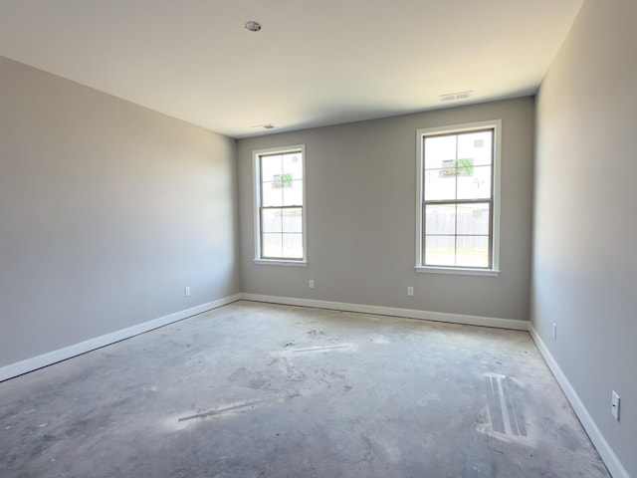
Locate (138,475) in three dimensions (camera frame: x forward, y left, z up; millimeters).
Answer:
(1687, 926, -1218)

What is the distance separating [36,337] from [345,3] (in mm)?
3730

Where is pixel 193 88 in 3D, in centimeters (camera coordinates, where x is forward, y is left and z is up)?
(337, 129, 155)

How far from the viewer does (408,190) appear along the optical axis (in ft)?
14.1

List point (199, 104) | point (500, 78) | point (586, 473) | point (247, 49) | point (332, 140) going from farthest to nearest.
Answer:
point (332, 140) → point (199, 104) → point (500, 78) → point (247, 49) → point (586, 473)

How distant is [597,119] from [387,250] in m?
2.78

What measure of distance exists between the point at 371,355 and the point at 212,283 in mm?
2861

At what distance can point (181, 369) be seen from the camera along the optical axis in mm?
2914

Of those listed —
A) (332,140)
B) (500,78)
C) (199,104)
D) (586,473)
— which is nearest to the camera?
(586,473)

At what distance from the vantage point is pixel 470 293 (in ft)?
13.4

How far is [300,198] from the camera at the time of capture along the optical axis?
5129mm

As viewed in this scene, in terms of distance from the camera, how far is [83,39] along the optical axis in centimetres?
247

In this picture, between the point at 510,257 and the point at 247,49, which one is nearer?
the point at 247,49

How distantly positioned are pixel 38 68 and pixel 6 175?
3.32 feet

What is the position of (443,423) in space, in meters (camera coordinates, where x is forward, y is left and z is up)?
(2.09, -0.80, -1.18)

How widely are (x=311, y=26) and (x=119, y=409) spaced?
305 cm

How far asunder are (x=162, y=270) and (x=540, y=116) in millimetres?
4682

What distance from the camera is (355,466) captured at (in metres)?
1.74

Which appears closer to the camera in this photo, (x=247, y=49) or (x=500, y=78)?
(x=247, y=49)

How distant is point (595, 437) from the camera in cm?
185

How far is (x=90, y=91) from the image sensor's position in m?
3.35

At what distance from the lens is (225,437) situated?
1.98 m

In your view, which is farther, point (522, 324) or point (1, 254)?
point (522, 324)
